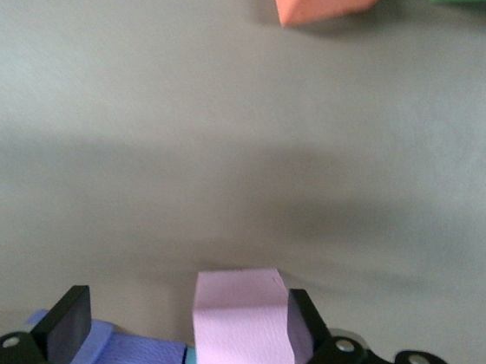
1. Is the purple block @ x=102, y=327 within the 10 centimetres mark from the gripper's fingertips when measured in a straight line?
No
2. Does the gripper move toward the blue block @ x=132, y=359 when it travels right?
No
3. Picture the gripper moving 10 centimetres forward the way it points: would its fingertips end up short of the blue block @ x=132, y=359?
No
